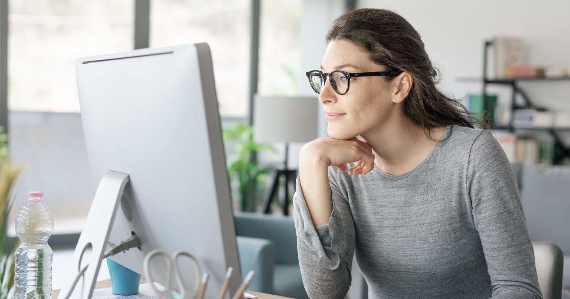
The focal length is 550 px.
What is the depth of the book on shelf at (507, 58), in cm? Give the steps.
Edges: (506, 36), (506, 77)
True size: about 35.3 cm
Size in the image = 77 - 36 = 41 px
Depth = focal length * true size / size in the image = 550 * 35.3 / 41 = 473.5 cm
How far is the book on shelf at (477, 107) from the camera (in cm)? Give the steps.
Edges: (466, 101), (497, 101)
True size: about 27.4 cm
Size in the image = 497 - 466 = 31 px
Depth = focal length * true size / size in the image = 550 * 27.4 / 31 = 486.1 cm
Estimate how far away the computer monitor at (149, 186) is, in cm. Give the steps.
Edges: (179, 46), (206, 298)
True size: about 37.3 cm
Size in the image = sqrt((206 - 179)^2 + (298 - 46)^2) = 253 px
Depth = focal length * true size / size in the image = 550 * 37.3 / 253 = 81.1 cm
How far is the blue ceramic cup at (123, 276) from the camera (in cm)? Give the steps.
Edges: (114, 261), (114, 294)
True size: about 7.3 cm
Size in the image = 294 - 261 = 33 px
Depth = focal length * true size / size in the image = 550 * 7.3 / 33 = 121.7 cm
